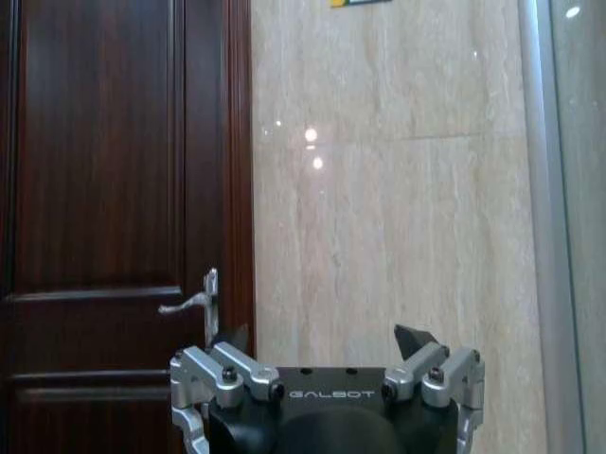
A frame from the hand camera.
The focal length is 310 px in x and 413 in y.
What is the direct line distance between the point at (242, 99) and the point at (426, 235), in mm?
389 millimeters
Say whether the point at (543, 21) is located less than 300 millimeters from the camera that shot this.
no
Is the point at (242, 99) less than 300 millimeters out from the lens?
no
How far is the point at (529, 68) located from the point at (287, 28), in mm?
448 millimeters
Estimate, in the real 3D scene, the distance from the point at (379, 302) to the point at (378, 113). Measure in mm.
265 millimeters
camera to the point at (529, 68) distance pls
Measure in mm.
547 millimeters
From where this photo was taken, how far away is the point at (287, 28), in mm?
599 millimeters
